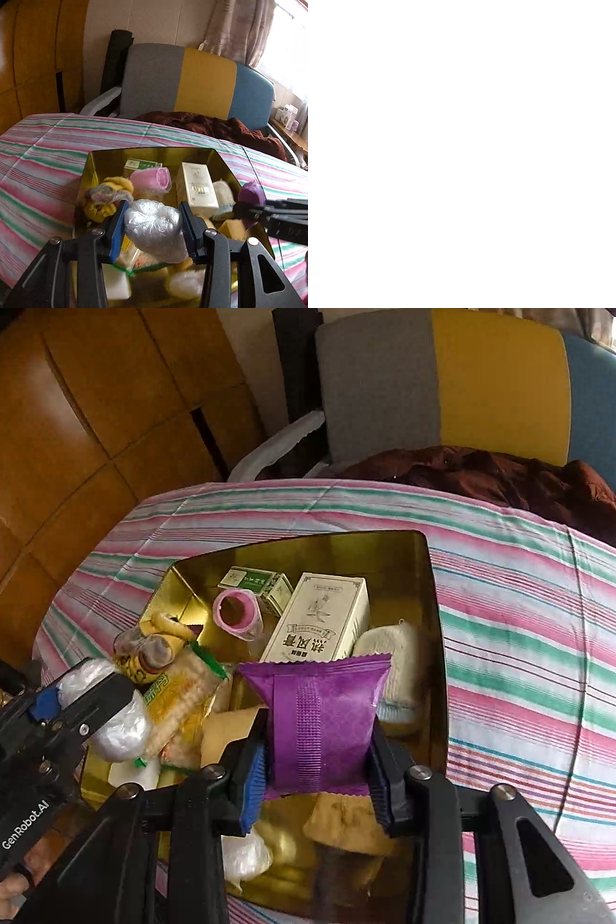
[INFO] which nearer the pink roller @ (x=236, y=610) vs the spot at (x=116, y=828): the spot at (x=116, y=828)
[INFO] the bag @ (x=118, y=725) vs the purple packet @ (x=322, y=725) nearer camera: the purple packet
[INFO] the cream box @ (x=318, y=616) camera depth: 20.0 centimeters
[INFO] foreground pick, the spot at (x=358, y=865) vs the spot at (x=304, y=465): the spot at (x=358, y=865)
